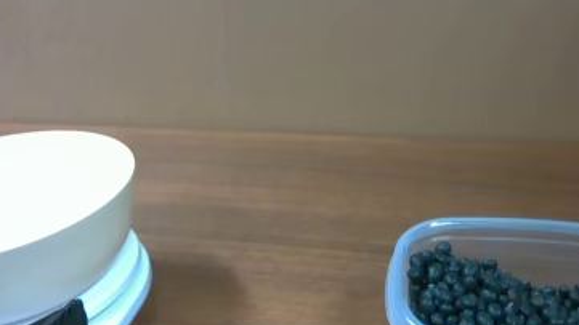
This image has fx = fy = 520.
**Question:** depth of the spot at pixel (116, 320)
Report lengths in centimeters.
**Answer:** 34.2 centimeters

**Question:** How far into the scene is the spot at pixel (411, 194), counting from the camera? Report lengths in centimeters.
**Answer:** 49.8 centimeters

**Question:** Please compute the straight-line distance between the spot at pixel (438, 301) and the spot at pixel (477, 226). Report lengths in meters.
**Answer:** 0.068 meters

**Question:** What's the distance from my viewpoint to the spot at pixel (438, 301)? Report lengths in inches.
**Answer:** 10.7 inches

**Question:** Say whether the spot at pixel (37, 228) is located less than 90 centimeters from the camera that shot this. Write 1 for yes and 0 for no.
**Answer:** 1

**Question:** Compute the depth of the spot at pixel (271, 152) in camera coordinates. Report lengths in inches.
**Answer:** 23.6 inches

